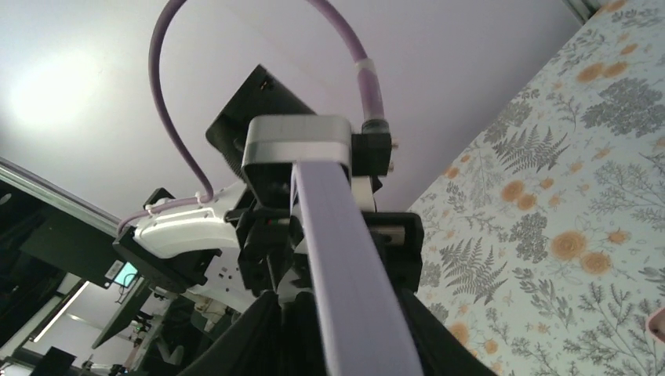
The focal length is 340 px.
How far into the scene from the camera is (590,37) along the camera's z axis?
607 mm

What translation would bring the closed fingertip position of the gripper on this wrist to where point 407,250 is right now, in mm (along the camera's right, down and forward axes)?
(39, -1, 90)

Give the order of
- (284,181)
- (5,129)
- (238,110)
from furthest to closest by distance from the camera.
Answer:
(5,129) → (238,110) → (284,181)

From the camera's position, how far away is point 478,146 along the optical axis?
2.311 feet

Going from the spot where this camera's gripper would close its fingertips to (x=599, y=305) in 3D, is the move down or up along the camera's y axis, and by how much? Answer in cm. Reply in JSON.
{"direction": "down", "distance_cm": 9.0}

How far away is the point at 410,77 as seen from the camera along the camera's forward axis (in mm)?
722

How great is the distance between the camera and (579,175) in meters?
0.470

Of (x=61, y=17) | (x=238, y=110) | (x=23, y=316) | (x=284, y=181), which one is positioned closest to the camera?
(x=284, y=181)

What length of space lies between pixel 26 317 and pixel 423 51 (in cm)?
447.1

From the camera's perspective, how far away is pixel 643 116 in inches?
17.37

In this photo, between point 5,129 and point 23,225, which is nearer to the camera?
point 5,129

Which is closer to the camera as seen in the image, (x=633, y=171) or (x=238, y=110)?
(x=238, y=110)

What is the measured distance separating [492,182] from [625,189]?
0.708 ft

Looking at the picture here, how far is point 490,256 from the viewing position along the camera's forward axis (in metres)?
0.519

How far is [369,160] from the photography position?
5.33 inches

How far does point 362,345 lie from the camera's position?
55 mm

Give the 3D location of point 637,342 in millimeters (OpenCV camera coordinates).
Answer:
(289, 145, 319)

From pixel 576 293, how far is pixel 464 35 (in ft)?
1.756

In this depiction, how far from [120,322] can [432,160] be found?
1.020 metres

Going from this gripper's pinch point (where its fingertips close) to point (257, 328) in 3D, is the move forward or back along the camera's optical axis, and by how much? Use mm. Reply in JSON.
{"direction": "back", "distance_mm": 24}

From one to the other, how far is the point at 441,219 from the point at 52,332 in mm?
4365

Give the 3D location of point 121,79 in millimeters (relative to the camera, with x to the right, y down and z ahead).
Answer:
(-436, -230, 686)

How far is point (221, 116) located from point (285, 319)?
0.160m

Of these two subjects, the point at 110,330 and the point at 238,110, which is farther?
the point at 110,330

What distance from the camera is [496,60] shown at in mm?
715

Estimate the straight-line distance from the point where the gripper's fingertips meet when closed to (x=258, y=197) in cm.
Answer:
7.5

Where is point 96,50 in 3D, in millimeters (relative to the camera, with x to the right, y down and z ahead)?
(-471, -278, 659)
